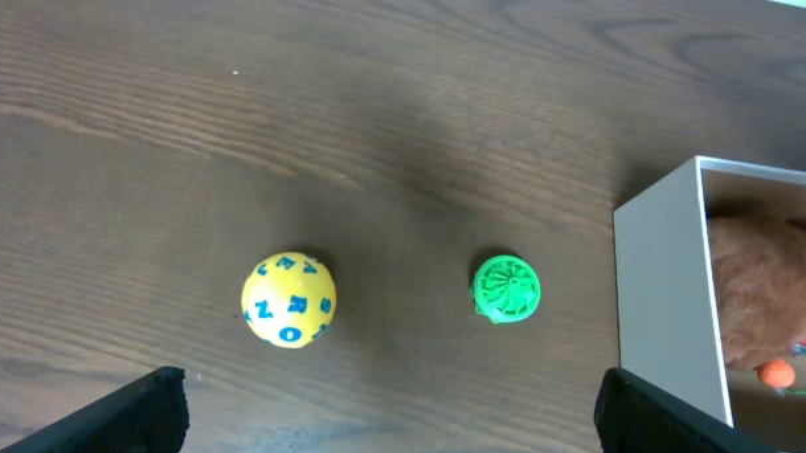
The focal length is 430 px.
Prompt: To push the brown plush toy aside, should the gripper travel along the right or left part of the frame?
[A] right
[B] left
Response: [A] right

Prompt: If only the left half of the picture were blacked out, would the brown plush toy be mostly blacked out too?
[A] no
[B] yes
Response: [A] no

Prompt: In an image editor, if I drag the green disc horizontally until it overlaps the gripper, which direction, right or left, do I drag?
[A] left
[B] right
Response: [A] left

